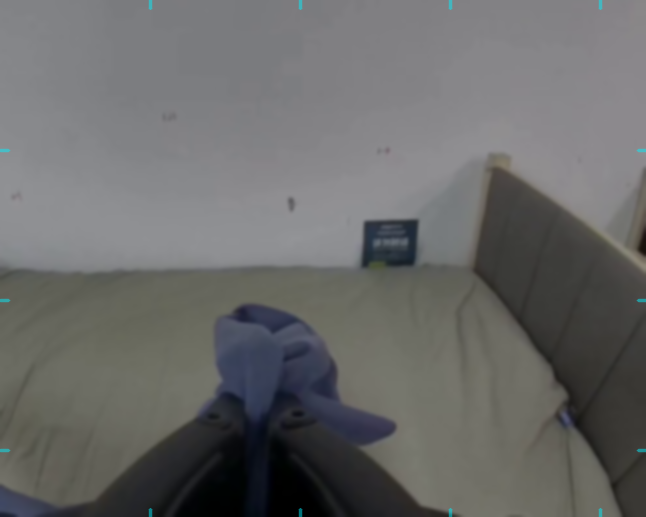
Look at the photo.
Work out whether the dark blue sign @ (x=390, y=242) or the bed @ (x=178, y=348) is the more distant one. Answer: the dark blue sign
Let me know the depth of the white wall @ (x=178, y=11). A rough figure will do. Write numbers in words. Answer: eight hundred five millimetres
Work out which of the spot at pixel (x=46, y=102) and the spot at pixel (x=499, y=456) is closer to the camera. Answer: the spot at pixel (x=499, y=456)
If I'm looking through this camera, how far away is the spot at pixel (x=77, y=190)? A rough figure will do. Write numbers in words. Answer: one thousand seventeen millimetres
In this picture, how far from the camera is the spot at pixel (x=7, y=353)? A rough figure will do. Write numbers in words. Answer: six hundred seventy-six millimetres
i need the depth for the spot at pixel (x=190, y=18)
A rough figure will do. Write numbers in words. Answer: eight hundred nineteen millimetres
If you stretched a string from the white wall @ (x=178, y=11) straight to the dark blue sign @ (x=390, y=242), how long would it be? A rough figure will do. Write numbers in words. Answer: nine hundred fifty millimetres
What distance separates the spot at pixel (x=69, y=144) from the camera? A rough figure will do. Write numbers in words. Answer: nine hundred forty-two millimetres
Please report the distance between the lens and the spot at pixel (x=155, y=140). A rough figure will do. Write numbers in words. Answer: nine hundred seventy-four millimetres
